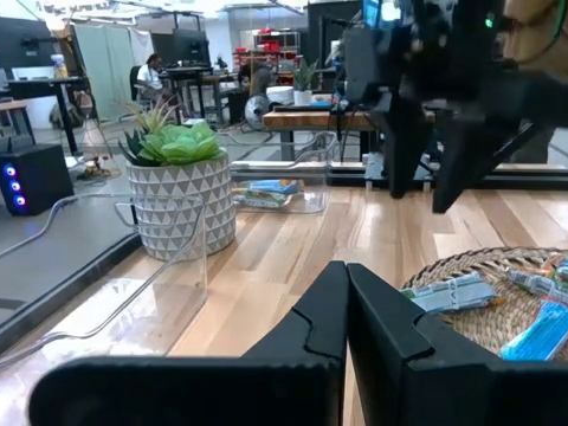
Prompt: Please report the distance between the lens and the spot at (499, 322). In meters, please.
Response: 0.340

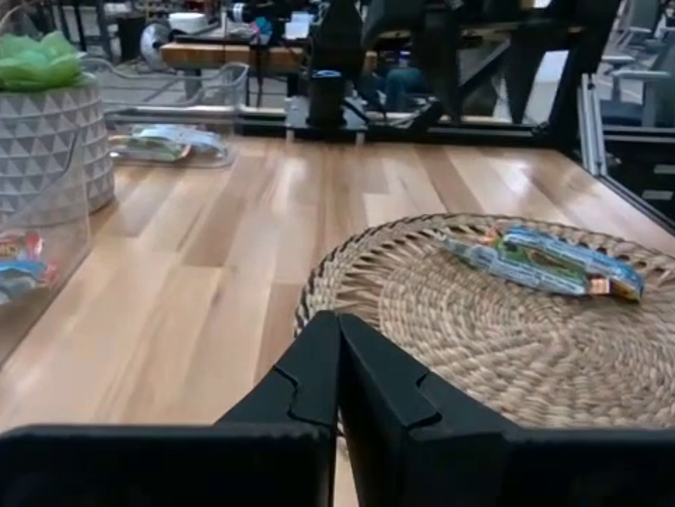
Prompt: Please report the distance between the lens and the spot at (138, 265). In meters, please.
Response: 0.383

